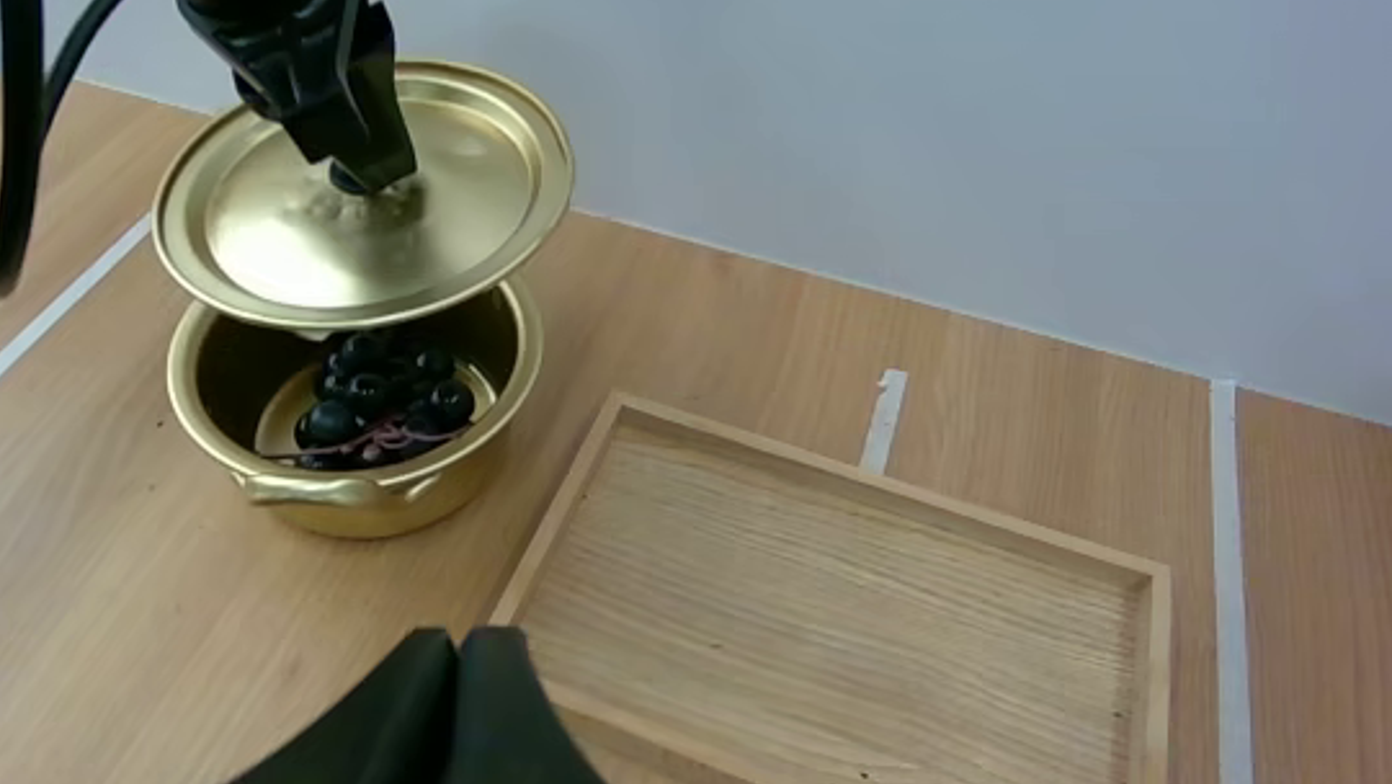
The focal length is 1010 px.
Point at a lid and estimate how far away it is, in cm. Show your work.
Position in the image: (256, 235)
Edges: (163, 260), (567, 143)
Size in pixels = sqrt((567 - 163)^2 + (260 - 143)^2) = 421 px
True size: about 16.7 cm
Depth = focal length * true size / size in pixels = 1010 * 16.7 / 421 = 40.1 cm
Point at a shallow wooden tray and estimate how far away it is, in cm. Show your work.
Position in the image: (916, 674)
Edges: (546, 520), (1164, 771)
Size in pixels = sqrt((1164 - 546)^2 + (771 - 520)^2) = 667 px
True size: about 26.0 cm
Depth = focal length * true size / size in pixels = 1010 * 26.0 / 667 = 39.4 cm
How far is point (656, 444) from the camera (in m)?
0.493
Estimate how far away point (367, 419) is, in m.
0.430
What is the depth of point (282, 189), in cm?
41.5
